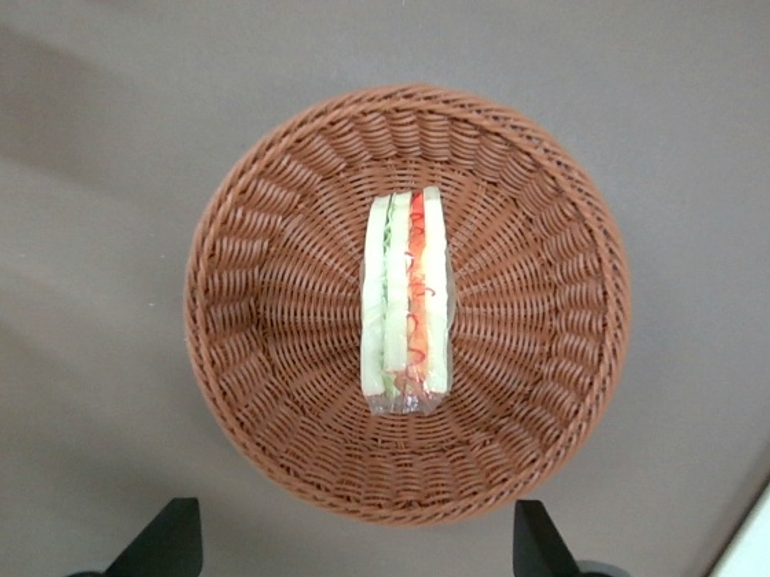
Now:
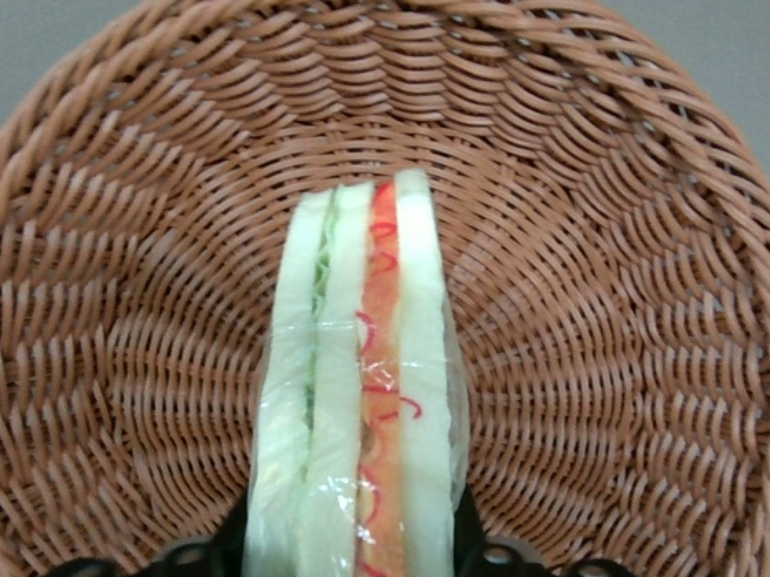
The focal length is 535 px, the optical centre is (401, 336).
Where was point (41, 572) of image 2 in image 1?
[228, 392]
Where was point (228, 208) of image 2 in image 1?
[332, 203]
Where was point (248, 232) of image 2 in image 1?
[342, 216]
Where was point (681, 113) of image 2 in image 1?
[561, 165]
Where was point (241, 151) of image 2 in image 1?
[341, 173]
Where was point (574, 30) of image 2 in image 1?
[511, 126]
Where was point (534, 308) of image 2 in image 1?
[494, 261]
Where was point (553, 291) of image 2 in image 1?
[504, 253]
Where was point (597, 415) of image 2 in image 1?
[529, 323]
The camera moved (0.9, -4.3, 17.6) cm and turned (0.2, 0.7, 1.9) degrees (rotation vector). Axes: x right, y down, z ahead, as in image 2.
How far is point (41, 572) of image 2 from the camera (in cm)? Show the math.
In image 1: (228, 392)
Lens distortion: small
With the camera's turn undone = (228, 392) rotated by (-0.2, -0.7, -1.9) degrees = (223, 400)
Parallax in x = 223 - 41 = 182 px
Pixels from centre = 223 - 401 = -178 px
Depth = (focal length * move right - pixels from centre * move ahead) / parallax = (535 * 0.9 - (-178) * 17.6) / 182 = (481.5 - (-3132.8)) / 182 = 3614.3 / 182 = 19.9 cm
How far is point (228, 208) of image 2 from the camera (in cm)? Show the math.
In image 1: (332, 203)
Lens distortion: small
With the camera's turn undone = (332, 203) rotated by (-0.2, -0.7, -1.9) degrees = (321, 207)
Parallax in x = 321 - 228 = 93 px
Pixels from centre = 321 - 401 = -80 px
Depth = (focal length * move right - pixels from centre * move ahead) / parallax = (535 * 0.9 - (-80) * 17.6) / 93 = (481.5 - (-1408)) / 93 = 1889.5 / 93 = 20.3 cm
